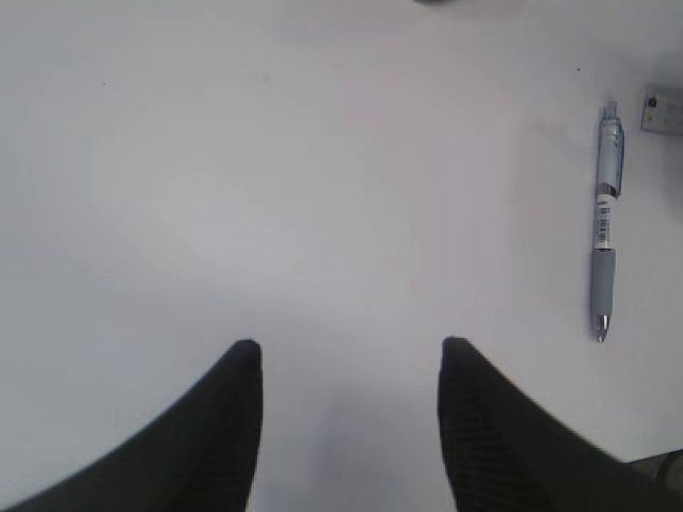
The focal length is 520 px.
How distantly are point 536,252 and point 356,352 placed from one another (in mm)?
124

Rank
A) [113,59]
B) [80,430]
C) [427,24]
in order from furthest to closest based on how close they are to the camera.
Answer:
[427,24]
[113,59]
[80,430]

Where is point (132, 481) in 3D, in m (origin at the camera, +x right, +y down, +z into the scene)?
(-0.026, 0.031, 0.067)

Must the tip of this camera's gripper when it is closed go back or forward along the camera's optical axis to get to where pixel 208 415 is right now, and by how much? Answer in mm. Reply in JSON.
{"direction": "back", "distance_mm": 35}

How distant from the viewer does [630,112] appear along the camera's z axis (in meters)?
0.34

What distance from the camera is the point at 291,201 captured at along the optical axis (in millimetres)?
305

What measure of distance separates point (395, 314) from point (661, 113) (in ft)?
0.70

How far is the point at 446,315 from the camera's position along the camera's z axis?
30.7 cm

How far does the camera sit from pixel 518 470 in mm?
72

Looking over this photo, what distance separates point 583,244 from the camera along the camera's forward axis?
32.1 centimetres

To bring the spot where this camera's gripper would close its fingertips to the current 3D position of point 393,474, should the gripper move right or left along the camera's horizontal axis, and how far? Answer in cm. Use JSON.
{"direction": "right", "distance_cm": 2.6}

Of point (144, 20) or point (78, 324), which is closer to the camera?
point (78, 324)

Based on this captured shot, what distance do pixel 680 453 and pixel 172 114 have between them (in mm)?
362

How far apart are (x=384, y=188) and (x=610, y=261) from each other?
140 millimetres

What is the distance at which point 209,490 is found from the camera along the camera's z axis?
7.9cm

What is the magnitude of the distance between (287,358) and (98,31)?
0.22 meters

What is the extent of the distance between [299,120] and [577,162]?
0.17m

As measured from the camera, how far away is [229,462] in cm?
9.2

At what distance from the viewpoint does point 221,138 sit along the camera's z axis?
0.30 metres

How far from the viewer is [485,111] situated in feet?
1.06

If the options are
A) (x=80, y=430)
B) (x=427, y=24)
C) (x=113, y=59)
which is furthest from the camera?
(x=427, y=24)

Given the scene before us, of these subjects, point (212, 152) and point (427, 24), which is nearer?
point (212, 152)

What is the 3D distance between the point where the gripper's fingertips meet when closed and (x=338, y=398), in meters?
0.18

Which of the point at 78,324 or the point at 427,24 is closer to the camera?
the point at 78,324

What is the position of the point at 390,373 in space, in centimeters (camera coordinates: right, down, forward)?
(2.8, 7.7, 30.0)

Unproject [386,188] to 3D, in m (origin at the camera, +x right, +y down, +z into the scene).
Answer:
(0.027, -0.030, 0.312)

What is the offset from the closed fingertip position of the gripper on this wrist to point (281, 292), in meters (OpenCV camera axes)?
(-0.037, -0.001, 0.178)
